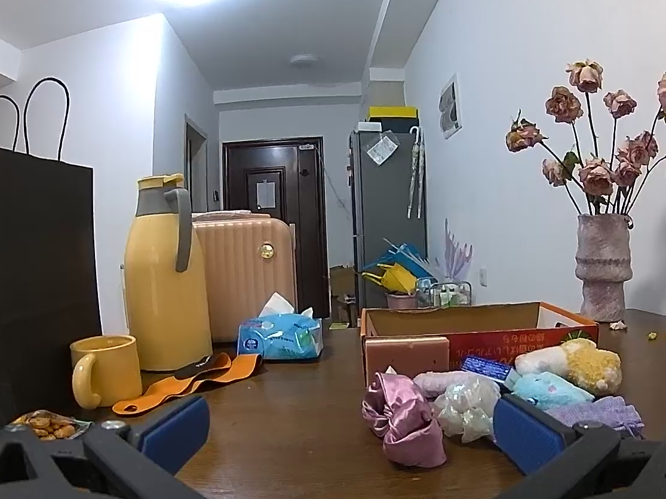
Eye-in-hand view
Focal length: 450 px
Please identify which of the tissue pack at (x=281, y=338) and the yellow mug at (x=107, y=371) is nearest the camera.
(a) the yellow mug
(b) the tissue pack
a
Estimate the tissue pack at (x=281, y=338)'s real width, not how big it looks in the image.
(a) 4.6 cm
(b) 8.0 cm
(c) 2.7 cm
b
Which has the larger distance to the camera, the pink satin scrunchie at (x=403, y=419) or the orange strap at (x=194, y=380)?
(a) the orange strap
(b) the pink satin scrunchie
a
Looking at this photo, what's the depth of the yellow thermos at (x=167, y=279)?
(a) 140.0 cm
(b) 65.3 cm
b
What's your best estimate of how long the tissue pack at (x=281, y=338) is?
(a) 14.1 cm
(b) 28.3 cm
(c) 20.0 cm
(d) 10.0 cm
a
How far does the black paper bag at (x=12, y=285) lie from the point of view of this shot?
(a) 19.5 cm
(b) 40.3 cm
b
